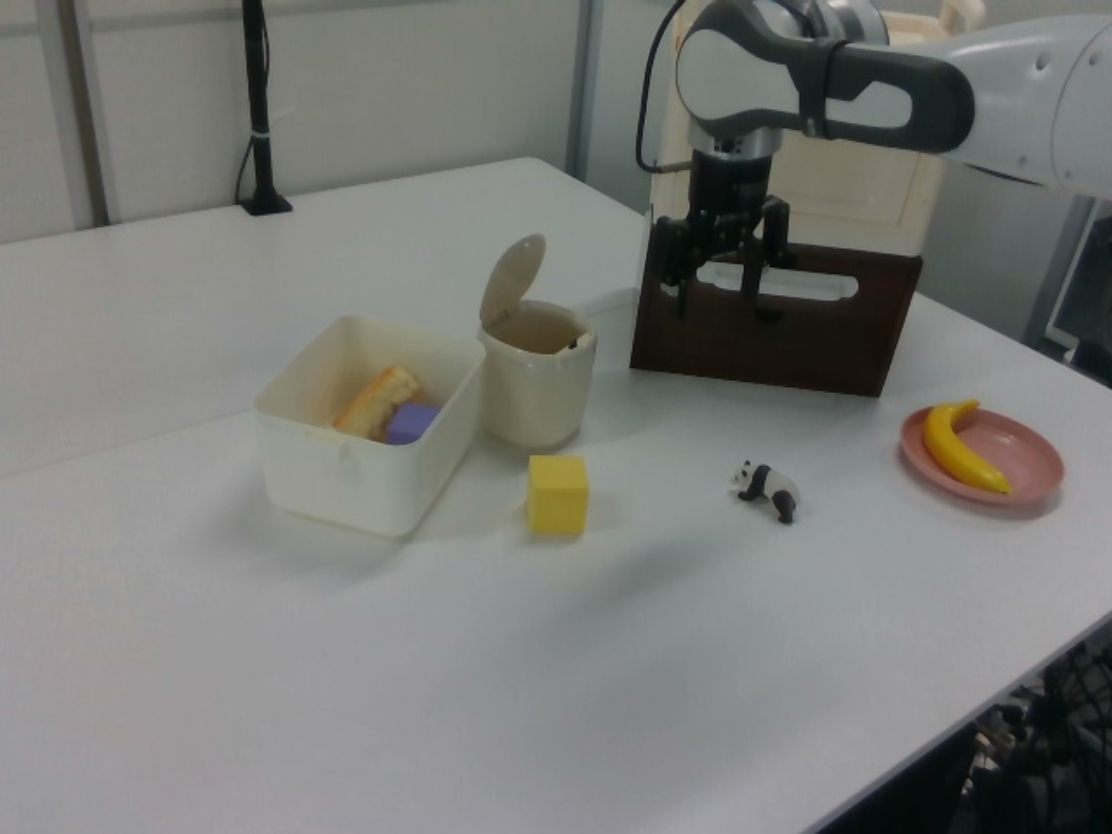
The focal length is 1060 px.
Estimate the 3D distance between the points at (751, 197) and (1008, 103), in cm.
33.1
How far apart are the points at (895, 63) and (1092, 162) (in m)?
0.140
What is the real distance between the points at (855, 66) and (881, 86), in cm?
2.5
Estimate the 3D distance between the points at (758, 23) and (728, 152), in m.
0.173
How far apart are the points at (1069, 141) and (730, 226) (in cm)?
40.8
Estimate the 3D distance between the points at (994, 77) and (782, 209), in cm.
37.7
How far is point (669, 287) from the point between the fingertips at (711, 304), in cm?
6.4
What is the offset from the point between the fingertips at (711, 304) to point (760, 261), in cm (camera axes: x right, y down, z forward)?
4.6, -4.2, -1.7
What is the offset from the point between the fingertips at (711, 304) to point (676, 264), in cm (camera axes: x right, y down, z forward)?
-4.0, -3.5, -4.0
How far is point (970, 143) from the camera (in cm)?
69.2
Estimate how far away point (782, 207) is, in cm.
104.2
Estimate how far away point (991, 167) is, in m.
0.707
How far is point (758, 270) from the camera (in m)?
1.073
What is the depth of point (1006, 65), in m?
0.666
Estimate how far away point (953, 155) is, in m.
0.706
